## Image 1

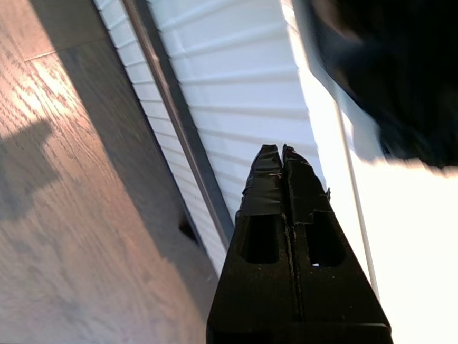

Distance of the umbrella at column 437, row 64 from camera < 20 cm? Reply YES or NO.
YES.

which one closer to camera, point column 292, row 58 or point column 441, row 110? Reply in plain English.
Point column 441, row 110, it seems.

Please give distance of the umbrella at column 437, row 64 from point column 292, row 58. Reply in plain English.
About 6.3 cm apart.

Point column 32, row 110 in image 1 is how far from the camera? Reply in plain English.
Point column 32, row 110 in image 1 sits about 47.2 cm away.

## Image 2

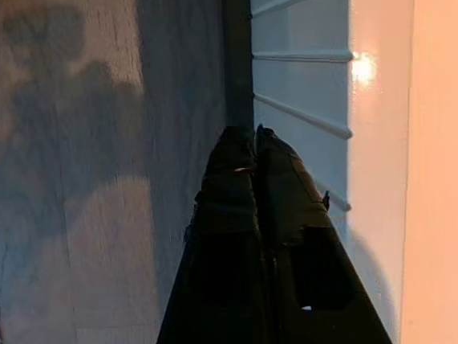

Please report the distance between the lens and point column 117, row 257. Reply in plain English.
I'd say 57.3 cm.

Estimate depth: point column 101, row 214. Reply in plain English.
It's roughly 56.0 cm from the lens.

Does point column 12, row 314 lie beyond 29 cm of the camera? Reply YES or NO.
YES.

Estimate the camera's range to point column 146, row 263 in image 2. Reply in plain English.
About 58.0 cm.

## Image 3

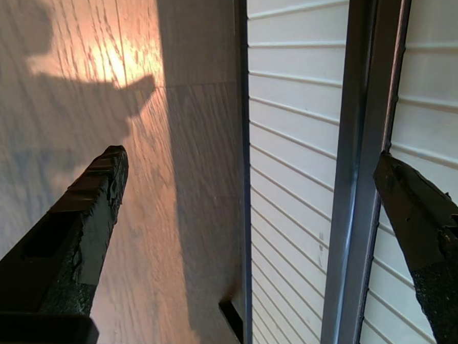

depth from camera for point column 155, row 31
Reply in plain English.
That's 34.9 cm.

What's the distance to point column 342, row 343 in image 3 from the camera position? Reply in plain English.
It's roughly 20.1 cm from the lens.

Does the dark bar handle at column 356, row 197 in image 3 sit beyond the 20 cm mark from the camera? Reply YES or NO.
NO.

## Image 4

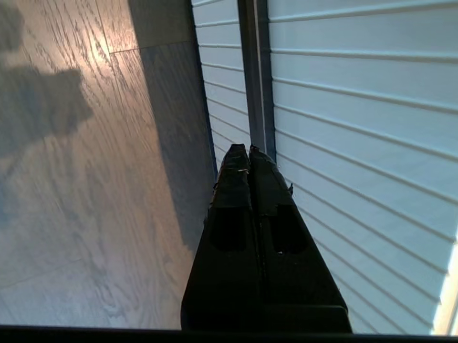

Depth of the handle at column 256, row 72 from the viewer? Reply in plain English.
I'd say 24.0 cm.

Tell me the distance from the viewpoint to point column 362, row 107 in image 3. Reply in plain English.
Roughly 15.6 cm from the viewpoint.

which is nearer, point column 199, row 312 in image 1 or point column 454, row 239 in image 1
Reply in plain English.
Pretty sure it's point column 454, row 239 in image 1.

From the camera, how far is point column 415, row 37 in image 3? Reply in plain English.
13.5 cm from the camera.

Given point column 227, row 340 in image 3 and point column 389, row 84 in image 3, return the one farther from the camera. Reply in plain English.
Point column 227, row 340 in image 3 is the more distant one.

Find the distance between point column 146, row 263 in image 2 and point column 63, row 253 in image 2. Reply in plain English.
Straight line: 9.3 cm.

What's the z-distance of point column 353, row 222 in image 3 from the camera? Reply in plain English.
About 17.2 cm from the camera.

